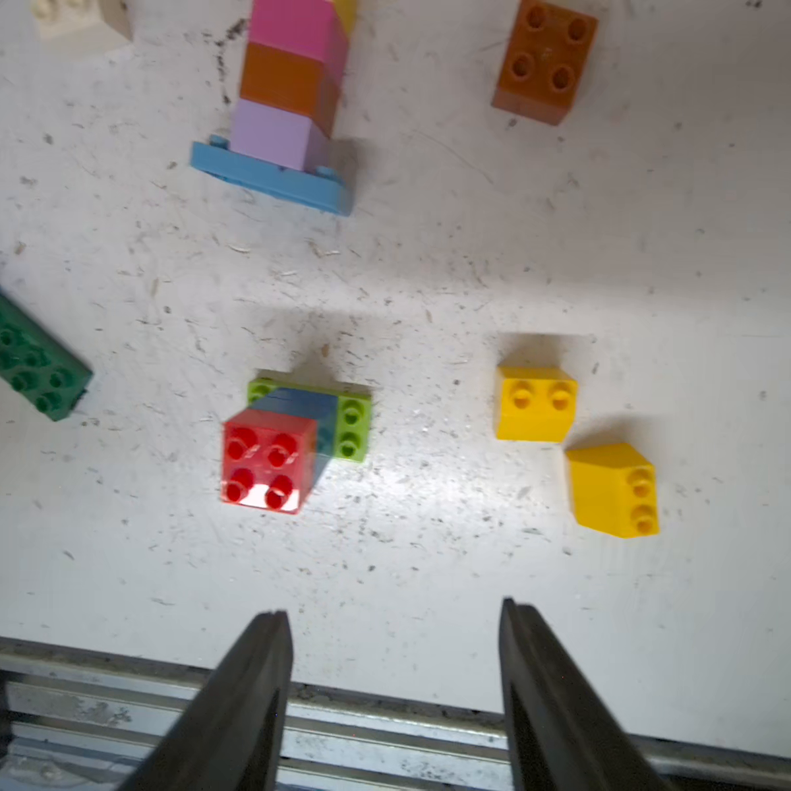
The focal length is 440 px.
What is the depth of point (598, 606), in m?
0.244
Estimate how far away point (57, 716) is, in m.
0.291
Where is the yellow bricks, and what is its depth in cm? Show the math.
Position in the image: (536, 404)
Edge pixels: (499, 403), (576, 406)
Size in pixels = sqrt((576 - 499)^2 + (406 - 403)^2) = 77 px
Actual size: about 3.3 cm
Depth = focal length * actual size / size in pixels = 440 * 3.3 / 77 = 18.9 cm
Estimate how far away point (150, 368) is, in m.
0.242
